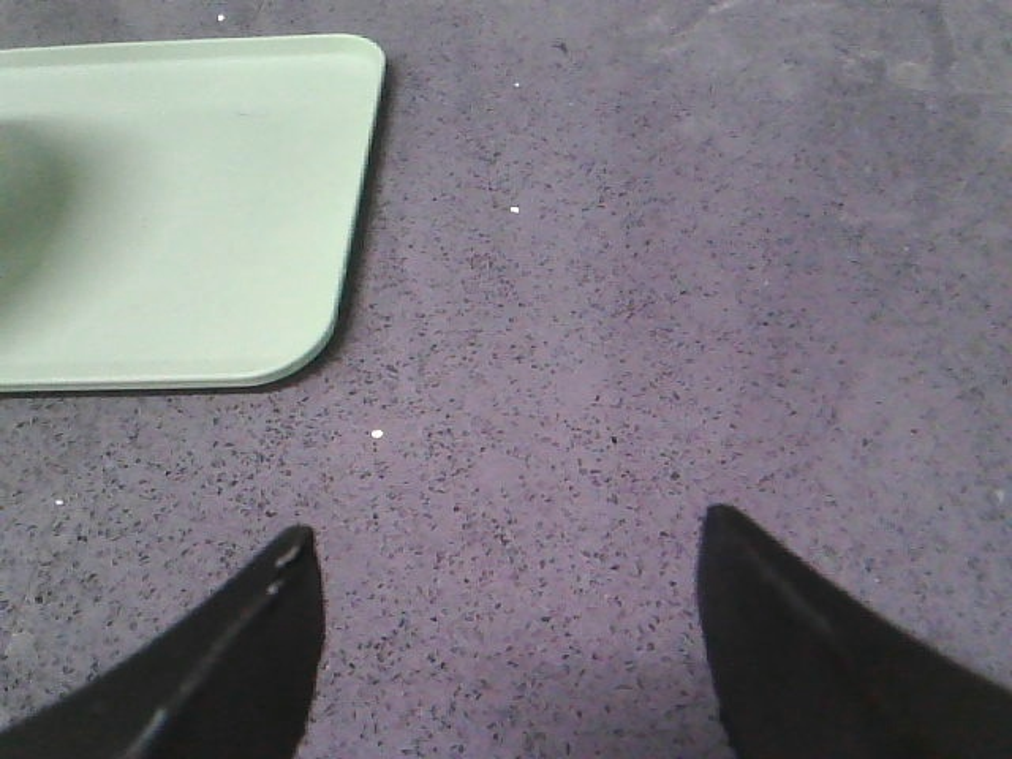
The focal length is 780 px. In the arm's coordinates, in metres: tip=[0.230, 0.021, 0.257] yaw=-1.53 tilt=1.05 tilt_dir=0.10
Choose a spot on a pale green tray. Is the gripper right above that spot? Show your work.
Pale green tray: at (181, 177)
Spot straight below the gripper: below the image
Offset right in the image ≈ -0.188 m
Offset up in the image ≈ 0.293 m
Image right, in the arm's axes = (cos(yaw), sin(yaw)) = (cos(-1.53), sin(-1.53)) = (0.041, -0.999)
Image up, in the arm's axes = (-sin(yaw), cos(yaw)) = (0.999, 0.041)
Move = offset right * image right + offset up * image up = -0.188 * (0.041, -0.999) + 0.293 * (0.999, 0.041) = (0.285, 0.200) m
Goal = tip + move = (0.230, 0.021) + (0.285, 0.200) = (0.515, 0.221) m
Distance to move = sqrt(0.285^2 + 0.200^2) = 0.348 m
Lined up (within 0.02 m)? 0.348 >= 0.02, so no
